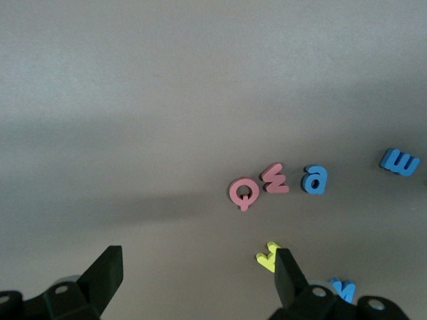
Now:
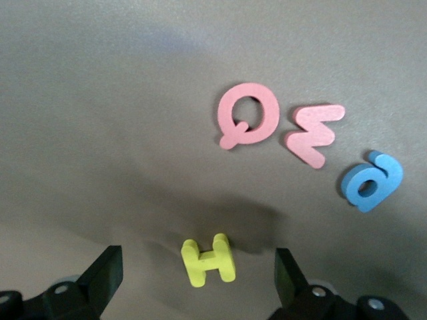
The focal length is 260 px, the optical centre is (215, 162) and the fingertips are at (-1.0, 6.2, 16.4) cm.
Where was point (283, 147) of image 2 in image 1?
[267, 193]
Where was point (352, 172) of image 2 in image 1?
[304, 181]
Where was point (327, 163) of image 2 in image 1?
[290, 186]
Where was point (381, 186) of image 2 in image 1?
[320, 179]
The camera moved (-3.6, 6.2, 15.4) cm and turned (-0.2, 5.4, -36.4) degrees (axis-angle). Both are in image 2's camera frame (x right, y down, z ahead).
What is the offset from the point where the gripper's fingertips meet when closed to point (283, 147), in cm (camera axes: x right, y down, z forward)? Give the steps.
Match in image 1: (267, 193)
Lens distortion: small
With the camera's turn undone = (267, 193) rotated by (0.2, -5.4, 36.4) degrees = (216, 209)
Parallax in x = 216 - 283 = -67 px
Pixels from centre = 216 - 215 = 1 px
Depth = (focal length * move right - pixels from centre * move ahead) / parallax = (260 * (-3.6) - 1 * 15.4) / (-67) = (-936 - 15.4) / (-67) = -951.4 / (-67) = 14.2 cm
Right of the camera = (x - centre x) * depth / focal length = (283 - 215) * 14.2 / 260 = 3.7 cm
Down from the camera = (y - centre y) * depth / focal length = (147 - 162) * 14.2 / 260 = -0.8 cm
From the fingertips = (right, down, depth) - fingertips = (3.7, -0.8, 14.2) - (-1.0, 6.2, 16.4) = (4.7, -7.0, -2.2) cm
If I closed now, would that point be between the fingertips? no
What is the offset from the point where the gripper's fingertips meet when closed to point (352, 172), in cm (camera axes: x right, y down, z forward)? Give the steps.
Match in image 1: (304, 181)
Lens distortion: small
With the camera's turn undone = (304, 181) rotated by (0.2, -5.4, 36.4) degrees = (252, 220)
Parallax in x = 252 - 352 = -100 px
Pixels from centre = 252 - 215 = 37 px
Depth = (focal length * move right - pixels from centre * move ahead) / parallax = (260 * (-3.6) - 37 * 15.4) / (-100) = (-936 - 569.8) / (-100) = -1505.8 / (-100) = 15.1 cm
Right of the camera = (x - centre x) * depth / focal length = (352 - 215) * 15.1 / 260 = 8.0 cm
Down from the camera = (y - centre y) * depth / focal length = (172 - 162) * 15.1 / 260 = 0.6 cm
From the fingertips = (right, down, depth) - fingertips = (8.0, 0.6, 15.1) - (-1.0, 6.2, 16.4) = (9.0, -5.6, -1.3) cm
If I closed now, would that point be between the fingertips? no
